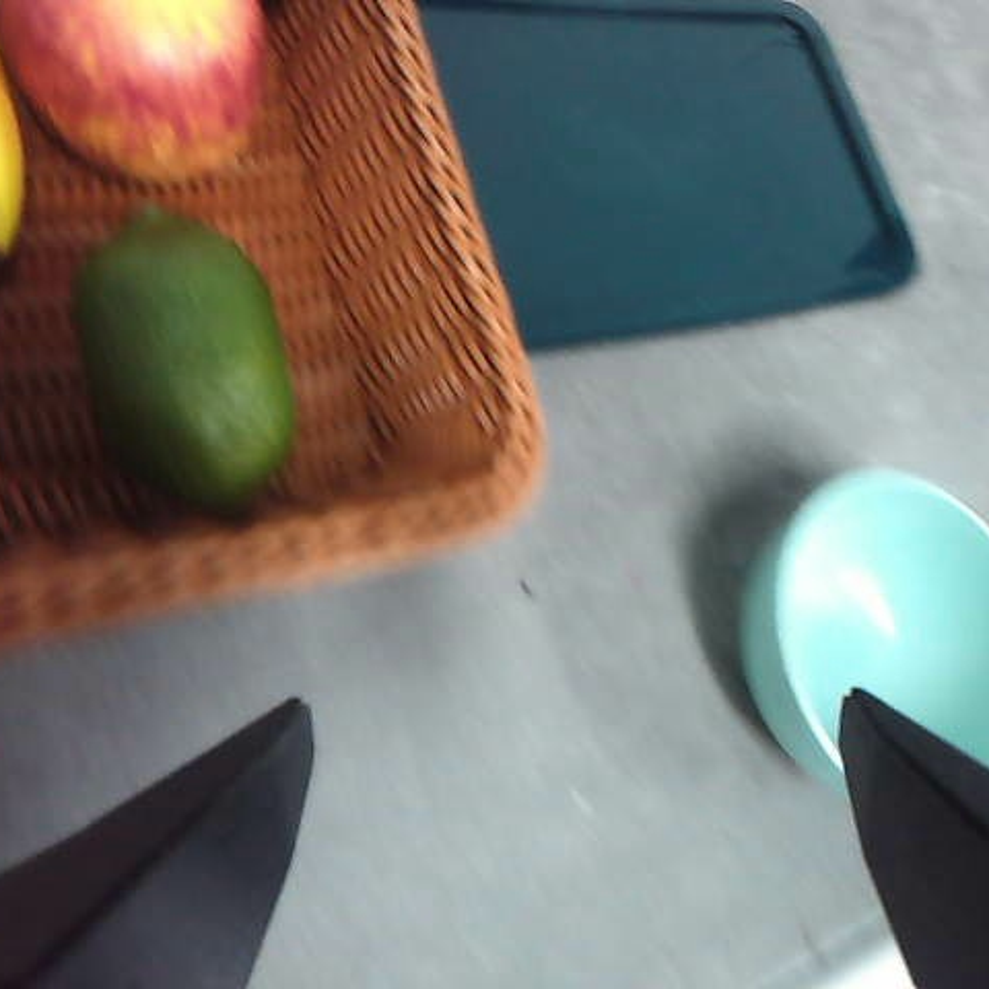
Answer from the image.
> Would turning the camera left swing it away from or toward the dark green avocado?
toward
> With col = 1 - int(2 * x / width), which index would the red apple get, column 1 or column 0?
column 1
> A caption banner slides in from one edge of the photo. From which edge, top or bottom, must it come to cover the red apple before the dark green avocado?
top
